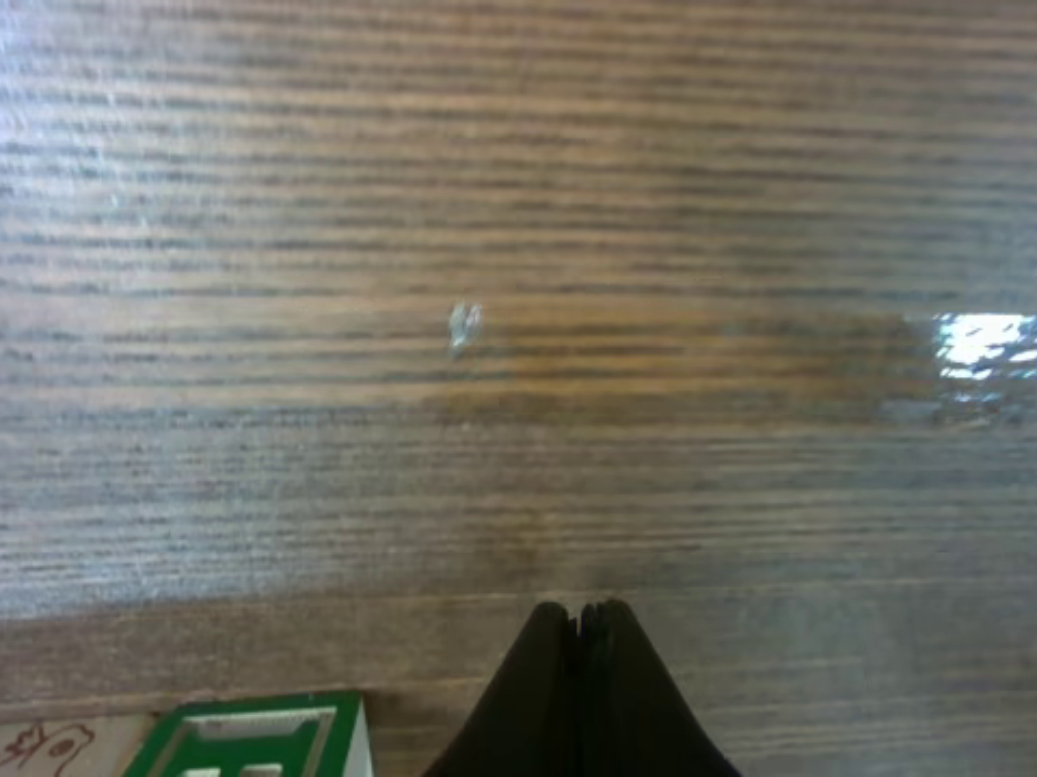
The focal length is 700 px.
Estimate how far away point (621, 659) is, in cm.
7.4
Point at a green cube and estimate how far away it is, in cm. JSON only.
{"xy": [286, 734], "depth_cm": 10.2}
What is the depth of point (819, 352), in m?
0.103
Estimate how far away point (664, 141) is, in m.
0.093
